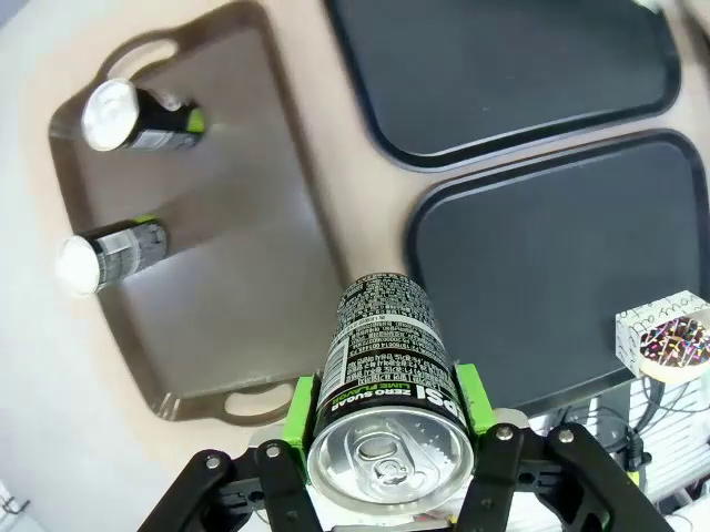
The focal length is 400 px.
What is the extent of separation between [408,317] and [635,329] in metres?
0.300

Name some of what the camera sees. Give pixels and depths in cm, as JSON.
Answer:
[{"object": "Pepsi can", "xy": [383, 389], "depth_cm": 11.2}]

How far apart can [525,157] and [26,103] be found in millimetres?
588

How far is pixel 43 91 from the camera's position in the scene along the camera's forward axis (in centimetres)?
35.2

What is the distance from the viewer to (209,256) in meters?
0.384

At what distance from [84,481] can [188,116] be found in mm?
685

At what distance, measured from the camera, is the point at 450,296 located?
370mm

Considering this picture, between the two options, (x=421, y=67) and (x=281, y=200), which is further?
(x=281, y=200)

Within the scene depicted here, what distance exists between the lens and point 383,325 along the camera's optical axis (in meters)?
0.150

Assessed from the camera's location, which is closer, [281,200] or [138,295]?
[281,200]

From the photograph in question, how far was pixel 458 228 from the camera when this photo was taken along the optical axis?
0.352 metres

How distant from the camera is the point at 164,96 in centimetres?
27.7

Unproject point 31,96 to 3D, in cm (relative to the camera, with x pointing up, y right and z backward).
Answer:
(22.2, -41.1, -35.5)

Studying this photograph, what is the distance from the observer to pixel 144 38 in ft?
0.982

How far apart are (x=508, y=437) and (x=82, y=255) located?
1.042 feet

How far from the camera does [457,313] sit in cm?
37.4

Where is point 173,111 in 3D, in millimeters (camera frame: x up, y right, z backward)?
(130, -147, -285)

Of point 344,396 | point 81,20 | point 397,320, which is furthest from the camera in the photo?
point 81,20
